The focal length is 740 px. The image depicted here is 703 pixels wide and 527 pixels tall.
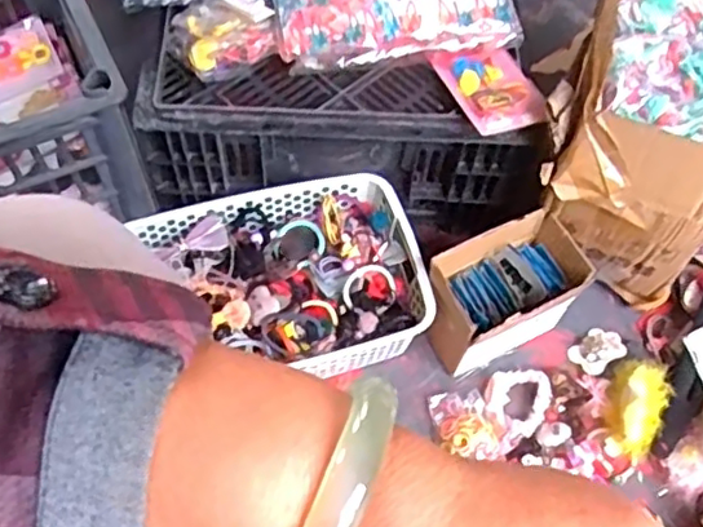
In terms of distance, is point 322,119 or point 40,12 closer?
point 322,119

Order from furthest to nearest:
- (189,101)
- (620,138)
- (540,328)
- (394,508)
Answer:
(540,328) → (189,101) → (620,138) → (394,508)

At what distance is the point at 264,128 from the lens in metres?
0.717

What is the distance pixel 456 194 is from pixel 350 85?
0.560ft

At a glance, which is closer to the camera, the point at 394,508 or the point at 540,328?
the point at 394,508

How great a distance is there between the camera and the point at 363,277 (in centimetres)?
75.7

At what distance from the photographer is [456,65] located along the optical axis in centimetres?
73.7

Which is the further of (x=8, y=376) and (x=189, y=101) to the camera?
(x=189, y=101)

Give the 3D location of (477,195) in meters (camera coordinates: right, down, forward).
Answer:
(0.139, -0.075, 0.818)

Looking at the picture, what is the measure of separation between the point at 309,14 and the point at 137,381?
0.582 m

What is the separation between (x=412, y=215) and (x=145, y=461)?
0.677 m

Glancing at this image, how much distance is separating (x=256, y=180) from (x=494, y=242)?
266mm

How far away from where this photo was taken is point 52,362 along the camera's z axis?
0.678ft

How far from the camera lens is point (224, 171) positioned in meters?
0.790

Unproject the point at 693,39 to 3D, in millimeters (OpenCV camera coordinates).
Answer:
(344, -226, 746)

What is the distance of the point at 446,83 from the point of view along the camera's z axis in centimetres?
73.0

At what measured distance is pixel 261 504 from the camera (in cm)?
19.3

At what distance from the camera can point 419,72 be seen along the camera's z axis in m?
0.742

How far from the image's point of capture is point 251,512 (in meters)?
0.194

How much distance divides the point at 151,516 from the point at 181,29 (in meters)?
0.620

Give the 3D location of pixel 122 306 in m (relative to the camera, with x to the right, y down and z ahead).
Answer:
(-0.065, 0.012, 0.210)

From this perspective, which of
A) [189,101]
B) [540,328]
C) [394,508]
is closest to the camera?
[394,508]

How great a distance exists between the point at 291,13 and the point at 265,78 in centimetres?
6.7
